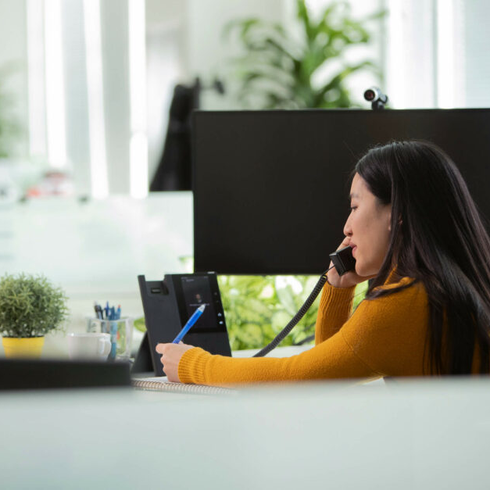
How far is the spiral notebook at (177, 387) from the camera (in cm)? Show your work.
Edges: (132, 382), (234, 390)
True span: about 19.2 cm
Apparent span = sqrt((234 - 132)^2 + (390 - 382)^2) = 102 px
Focal length: about 1670 px
Depth = focal length * true span / apparent span = 1670 * 19.2 / 102 = 314.4 cm
